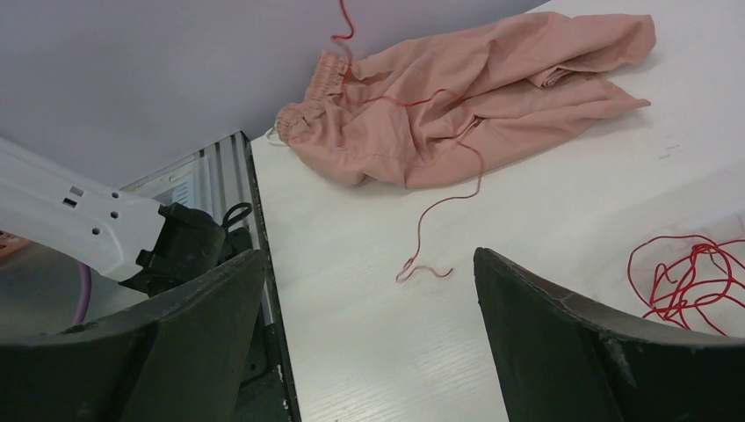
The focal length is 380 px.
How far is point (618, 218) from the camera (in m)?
0.373
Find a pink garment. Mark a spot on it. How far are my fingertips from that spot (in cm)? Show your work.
Where the fingertips would meet: at (366, 255), depth ~ 15.0 cm
Pink garment: at (524, 61), depth ~ 47.2 cm
Ahead = object depth - fingertip depth = 47.2 - 15.0 = 32.2 cm
Right of the fingertips ~ 19.3 cm
Down from the fingertips ~ -20.4 cm
Straight-line distance = sqrt(ahead**2 + right**2 + down**2) = sqrt(32.2**2 + 19.3**2 + (-20.4)**2) = 42.7 cm
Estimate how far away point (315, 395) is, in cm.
36.4
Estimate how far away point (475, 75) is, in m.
0.470
